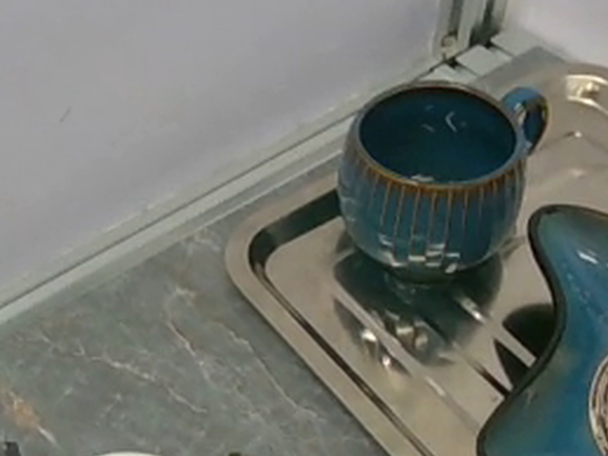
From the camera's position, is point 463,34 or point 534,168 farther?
point 463,34

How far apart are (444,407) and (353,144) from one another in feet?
0.414

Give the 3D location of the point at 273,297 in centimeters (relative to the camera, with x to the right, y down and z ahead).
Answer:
(-1.5, 3.4, 45.0)

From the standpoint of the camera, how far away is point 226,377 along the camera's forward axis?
1.381ft

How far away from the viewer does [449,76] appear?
61.7 centimetres

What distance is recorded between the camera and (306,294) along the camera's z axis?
45.6 centimetres

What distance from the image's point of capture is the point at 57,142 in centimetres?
48.7

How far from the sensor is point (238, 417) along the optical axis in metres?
0.406

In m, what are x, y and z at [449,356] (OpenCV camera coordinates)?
(0.065, 0.059, 0.432)

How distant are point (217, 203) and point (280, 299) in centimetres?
9.2

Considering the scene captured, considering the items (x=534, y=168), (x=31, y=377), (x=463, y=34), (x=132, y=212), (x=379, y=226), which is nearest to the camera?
(x=31, y=377)

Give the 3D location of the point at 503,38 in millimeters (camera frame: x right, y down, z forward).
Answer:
(124, -118, 635)

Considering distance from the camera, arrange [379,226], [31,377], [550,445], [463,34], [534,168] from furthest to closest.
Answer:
[463,34], [534,168], [379,226], [31,377], [550,445]

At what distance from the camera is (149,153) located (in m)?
0.538

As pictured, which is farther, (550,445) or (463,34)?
(463,34)

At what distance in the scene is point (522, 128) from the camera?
44.1 cm

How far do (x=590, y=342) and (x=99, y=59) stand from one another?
27.1cm

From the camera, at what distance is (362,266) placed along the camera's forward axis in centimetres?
46.9

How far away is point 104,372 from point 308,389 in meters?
0.096

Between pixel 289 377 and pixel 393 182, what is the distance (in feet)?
0.322

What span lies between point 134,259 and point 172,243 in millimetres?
22

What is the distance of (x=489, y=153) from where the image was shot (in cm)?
45.2

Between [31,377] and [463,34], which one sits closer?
[31,377]
